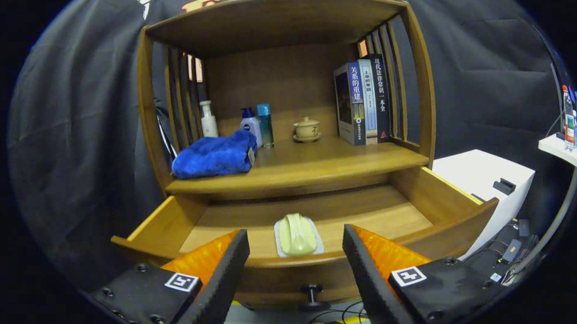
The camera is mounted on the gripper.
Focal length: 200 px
(1) Does the spot at (444,233) sit beyond the 30 cm mark from the camera?
Solution: No.
(2) What's the camera's distance to the spot at (386,185)?
Solution: 49.6 cm.
(3) What distance separates the spot at (385,113) from the camera?
Solution: 47.4 cm.
(4) Which of the two, the spot at (342,164) or the spot at (347,87), is further from the camera?
Solution: The spot at (347,87).
(5) What is the depth value of the spot at (455,167)?
Solution: 54.8 cm.
(6) Does the gap between the lens and the spot at (209,131) exceed 40 cm?
Solution: Yes.
